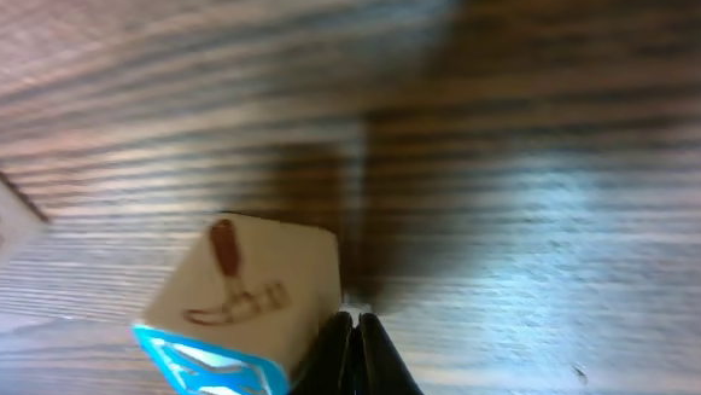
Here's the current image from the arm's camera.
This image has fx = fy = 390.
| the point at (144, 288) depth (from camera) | 127 mm |
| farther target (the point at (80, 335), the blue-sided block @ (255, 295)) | The point at (80, 335) |
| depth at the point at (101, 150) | 89 mm |
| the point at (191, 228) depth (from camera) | 99 mm |
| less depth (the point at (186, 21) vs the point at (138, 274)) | The point at (186, 21) |
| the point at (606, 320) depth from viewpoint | 81 mm |
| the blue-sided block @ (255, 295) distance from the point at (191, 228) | 32 mm |
